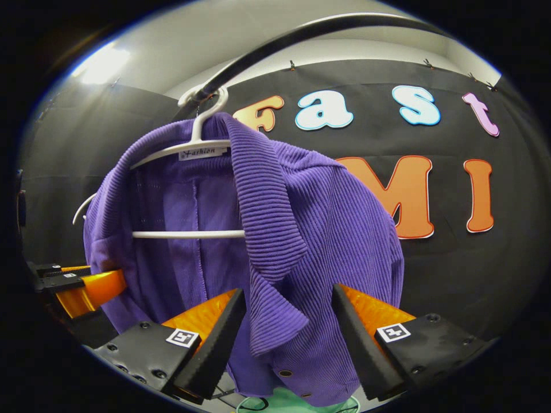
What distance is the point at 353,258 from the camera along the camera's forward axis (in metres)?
0.16

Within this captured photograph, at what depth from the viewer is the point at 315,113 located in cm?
69.4

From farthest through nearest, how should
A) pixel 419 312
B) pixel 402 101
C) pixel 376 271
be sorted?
1. pixel 402 101
2. pixel 419 312
3. pixel 376 271

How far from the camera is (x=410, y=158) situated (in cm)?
50.5

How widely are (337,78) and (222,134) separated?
0.86m

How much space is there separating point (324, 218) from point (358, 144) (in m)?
0.58

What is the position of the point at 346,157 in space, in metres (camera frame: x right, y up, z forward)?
(0.261, 0.207, 0.618)

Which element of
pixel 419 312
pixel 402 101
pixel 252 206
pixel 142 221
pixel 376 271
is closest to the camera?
pixel 252 206

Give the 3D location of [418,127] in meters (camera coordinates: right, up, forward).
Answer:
(0.545, 0.358, 0.486)

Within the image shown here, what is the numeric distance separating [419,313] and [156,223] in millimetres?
856

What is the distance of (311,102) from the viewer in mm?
705

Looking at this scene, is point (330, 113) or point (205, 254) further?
point (330, 113)

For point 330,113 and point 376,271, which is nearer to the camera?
point 376,271

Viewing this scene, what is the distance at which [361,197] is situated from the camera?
167 millimetres

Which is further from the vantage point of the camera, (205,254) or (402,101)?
(402,101)

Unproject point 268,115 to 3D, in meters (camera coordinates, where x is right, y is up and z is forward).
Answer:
(-0.037, 0.505, 0.798)

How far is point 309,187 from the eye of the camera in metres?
0.16

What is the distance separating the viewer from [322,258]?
160mm

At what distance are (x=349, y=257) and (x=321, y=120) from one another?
0.71 meters

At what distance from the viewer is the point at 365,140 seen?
59.2 cm

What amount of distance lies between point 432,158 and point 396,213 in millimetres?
280

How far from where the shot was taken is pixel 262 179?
0.14 meters

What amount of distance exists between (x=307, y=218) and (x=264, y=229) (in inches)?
1.95
